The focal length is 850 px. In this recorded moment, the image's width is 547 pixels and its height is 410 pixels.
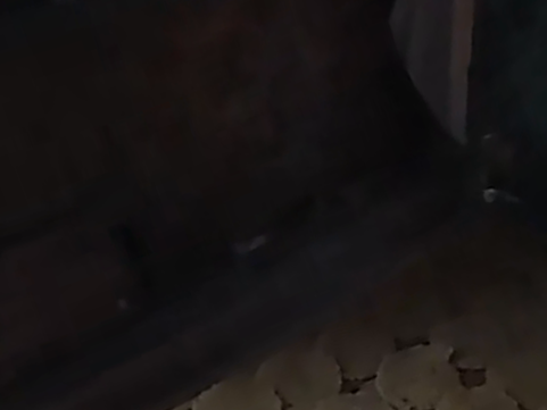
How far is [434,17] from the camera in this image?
1.115 m

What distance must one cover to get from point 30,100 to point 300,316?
1.246ft

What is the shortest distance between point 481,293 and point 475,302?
0.017 meters

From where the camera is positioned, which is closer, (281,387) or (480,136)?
(281,387)

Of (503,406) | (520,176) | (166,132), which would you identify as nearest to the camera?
(503,406)

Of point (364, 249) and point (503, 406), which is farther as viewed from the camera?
point (364, 249)

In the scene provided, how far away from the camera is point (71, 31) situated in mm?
938

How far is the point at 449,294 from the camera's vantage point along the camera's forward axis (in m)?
0.854

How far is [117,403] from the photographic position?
95.3 centimetres

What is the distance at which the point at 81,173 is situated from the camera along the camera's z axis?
0.988 m

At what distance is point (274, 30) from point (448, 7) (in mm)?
223

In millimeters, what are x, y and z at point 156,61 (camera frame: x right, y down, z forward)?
(-134, -164, 1016)

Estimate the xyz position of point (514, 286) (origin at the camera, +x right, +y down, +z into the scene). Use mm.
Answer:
(252, 86, 867)

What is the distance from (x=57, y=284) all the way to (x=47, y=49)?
0.258 meters

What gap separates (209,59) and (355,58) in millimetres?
219

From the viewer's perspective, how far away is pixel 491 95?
91.4cm

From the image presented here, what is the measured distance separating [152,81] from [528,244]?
1.553 ft

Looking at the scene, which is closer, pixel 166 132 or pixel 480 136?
pixel 480 136

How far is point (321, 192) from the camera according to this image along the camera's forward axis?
118.8 centimetres

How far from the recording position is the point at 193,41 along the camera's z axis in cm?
103.9

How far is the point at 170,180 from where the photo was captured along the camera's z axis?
1063 millimetres

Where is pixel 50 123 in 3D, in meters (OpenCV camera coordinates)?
(-0.240, -0.087, 0.949)

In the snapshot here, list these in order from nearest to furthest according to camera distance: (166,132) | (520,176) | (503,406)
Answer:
(503,406), (520,176), (166,132)
